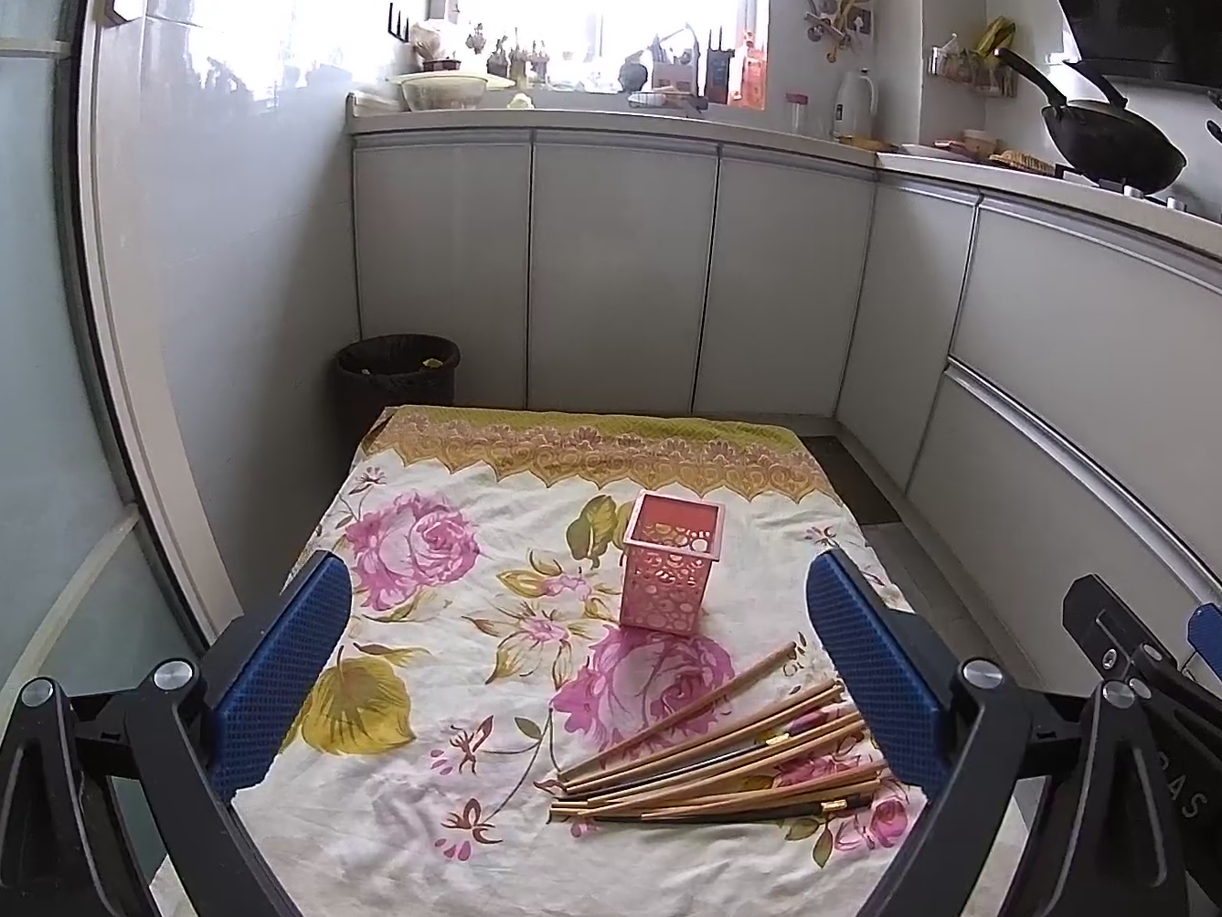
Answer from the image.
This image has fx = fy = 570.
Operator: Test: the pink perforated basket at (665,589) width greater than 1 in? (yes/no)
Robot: yes
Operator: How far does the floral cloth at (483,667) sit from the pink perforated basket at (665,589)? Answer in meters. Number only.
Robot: 0.165
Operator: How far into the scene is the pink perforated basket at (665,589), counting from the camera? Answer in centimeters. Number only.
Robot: 44.7
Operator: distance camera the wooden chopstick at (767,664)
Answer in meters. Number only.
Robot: 0.427
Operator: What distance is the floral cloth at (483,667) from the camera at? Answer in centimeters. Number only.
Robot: 42.2
